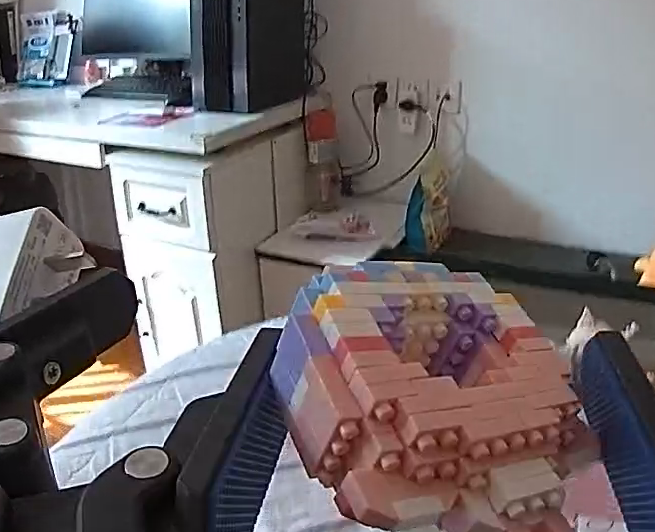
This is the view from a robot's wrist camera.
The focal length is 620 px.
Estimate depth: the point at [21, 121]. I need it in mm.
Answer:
1502
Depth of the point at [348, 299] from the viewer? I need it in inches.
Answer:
4.1
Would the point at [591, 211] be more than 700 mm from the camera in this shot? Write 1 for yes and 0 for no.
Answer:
1
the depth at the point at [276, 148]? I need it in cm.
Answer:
145.3
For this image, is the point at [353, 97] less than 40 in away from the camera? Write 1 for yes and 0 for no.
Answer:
0
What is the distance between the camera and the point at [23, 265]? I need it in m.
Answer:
0.145
